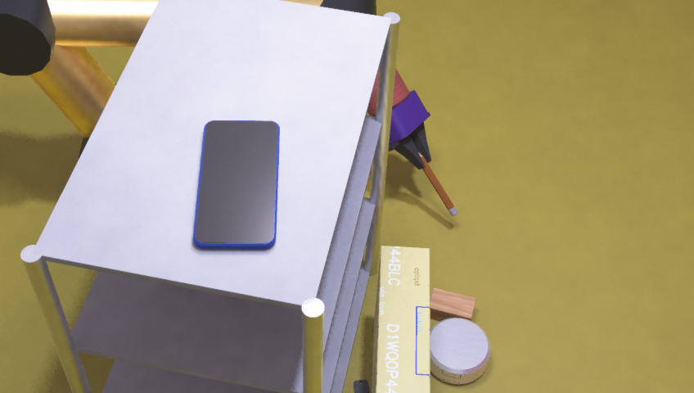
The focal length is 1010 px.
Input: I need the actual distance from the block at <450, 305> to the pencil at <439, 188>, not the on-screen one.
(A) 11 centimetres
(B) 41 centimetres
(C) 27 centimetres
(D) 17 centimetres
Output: D
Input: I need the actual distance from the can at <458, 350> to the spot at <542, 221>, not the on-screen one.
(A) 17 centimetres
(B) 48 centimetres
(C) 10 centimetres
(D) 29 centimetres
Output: D
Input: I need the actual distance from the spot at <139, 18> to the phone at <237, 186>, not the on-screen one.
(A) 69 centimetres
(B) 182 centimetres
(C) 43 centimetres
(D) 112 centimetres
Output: C
